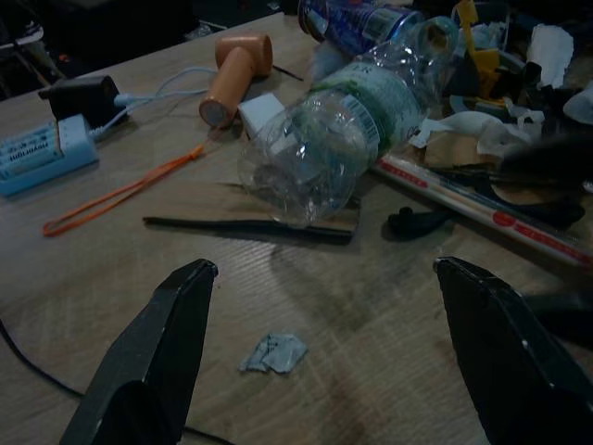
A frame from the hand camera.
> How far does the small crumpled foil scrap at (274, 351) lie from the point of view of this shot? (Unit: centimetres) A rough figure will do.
22
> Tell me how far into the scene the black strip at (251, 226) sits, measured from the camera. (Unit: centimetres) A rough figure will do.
29
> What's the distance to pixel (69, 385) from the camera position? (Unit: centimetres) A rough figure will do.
22
